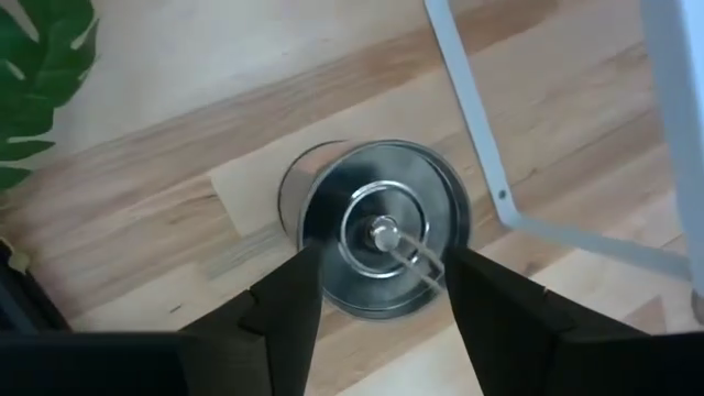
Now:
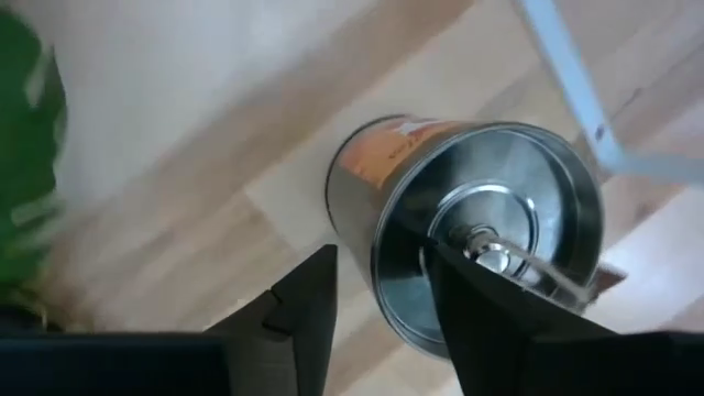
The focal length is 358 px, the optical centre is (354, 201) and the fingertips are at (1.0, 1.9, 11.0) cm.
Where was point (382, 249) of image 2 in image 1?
[307, 216]
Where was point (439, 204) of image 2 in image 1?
[355, 193]
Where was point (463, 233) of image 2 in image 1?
[371, 219]
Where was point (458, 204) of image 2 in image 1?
[369, 195]
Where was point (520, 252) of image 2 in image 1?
[413, 241]
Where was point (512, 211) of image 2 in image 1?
[409, 209]
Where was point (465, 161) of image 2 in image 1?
[377, 164]
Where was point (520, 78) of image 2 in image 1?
[448, 137]
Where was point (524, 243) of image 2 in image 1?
[416, 234]
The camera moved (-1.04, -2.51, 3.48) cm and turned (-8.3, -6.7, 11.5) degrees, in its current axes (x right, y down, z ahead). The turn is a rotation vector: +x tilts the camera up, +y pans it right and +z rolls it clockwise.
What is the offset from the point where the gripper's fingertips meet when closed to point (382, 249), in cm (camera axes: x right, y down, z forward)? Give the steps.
In image 1: (307, 216)
Lens distortion: small
Corrected for the turn = (307, 216) rotated by (8.3, 6.7, -11.5) degrees = (348, 169)
Parallax in y = 169 - 249 = -80 px
Pixels from centre = 169 - 201 = -32 px
Depth = (focal length * move down - pixels from centre * move ahead) / parallax = (358 * (-2.51) - (-32) * 3.48) / (-80) = (-898.58 - (-111.36)) / (-80) = -787.22 / (-80) = 9.8 cm
Right of the camera = (x - centre x) * depth / focal length = (382 - 354) * 9.8 / 358 = 0.8 cm
Down from the camera = (y - centre y) * depth / focal length = (249 - 201) * 9.8 / 358 = 1.3 cm
From the fingertips = (right, down, depth) - fingertips = (0.8, 1.3, 9.8) - (1.0, 1.9, 11.0) = (-0.2, -0.6, -1.2) cm
Between the fingers? yes
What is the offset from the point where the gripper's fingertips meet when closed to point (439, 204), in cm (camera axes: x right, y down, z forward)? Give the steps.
In image 1: (355, 193)
Lens distortion: small
Corrected for the turn = (355, 193) rotated by (8.3, 6.7, -11.5) degrees = (390, 136)
Parallax in y = 136 - 204 = -68 px
Pixels from centre = 136 - 201 = -65 px
Depth = (focal length * move down - pixels from centre * move ahead) / parallax = (358 * (-2.51) - (-65) * 3.48) / (-68) = (-898.58 - (-226.2)) / (-68) = -672.38 / (-68) = 9.9 cm
Right of the camera = (x - centre x) * depth / focal length = (439 - 354) * 9.9 / 358 = 2.4 cm
Down from the camera = (y - centre y) * depth / focal length = (204 - 201) * 9.9 / 358 = 0.1 cm
From the fingertips = (right, down, depth) - fingertips = (2.4, 0.1, 9.9) - (1.0, 1.9, 11.0) = (1.4, -1.8, -1.1) cm
Between the fingers? no
